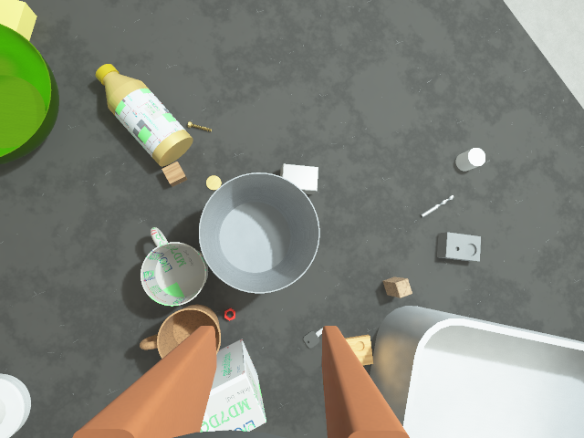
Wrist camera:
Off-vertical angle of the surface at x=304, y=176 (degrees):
90
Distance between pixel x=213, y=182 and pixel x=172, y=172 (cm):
6.5
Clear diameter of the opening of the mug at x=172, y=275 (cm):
8.1
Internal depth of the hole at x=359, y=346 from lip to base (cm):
0.4
